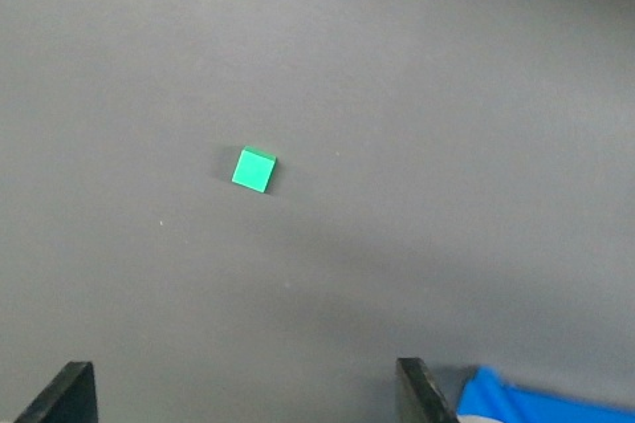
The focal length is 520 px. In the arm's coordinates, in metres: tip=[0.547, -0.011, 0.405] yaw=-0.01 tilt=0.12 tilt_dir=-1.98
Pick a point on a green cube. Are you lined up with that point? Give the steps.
Green cube: at (253, 170)
Where the gripper would land: (288, 182)
Error right in the image ≈ -0.034 m
Error up in the image ≈ 0.018 m
Image right, in the arm's axes = (cos(yaw), sin(yaw)) = (cos(-0.01), sin(-0.01)) = (1.000, -0.010)
Image up, in the arm's axes = (-sin(yaw), cos(yaw)) = (0.010, 1.000)
Move = error right × image right + error up × image up = -0.034 × (1.000, -0.010) + 0.018 × (0.010, 1.000) = (-0.034, 0.018) m
Target = tip + move = (0.547, -0.011) + (-0.034, 0.018) = (0.513, 0.007) m
Length of the move = √((-0.034)² + 0.018²) = 0.038 m
Lined up (within 0.02 m)? 0.038 ≥ 0.02, so no
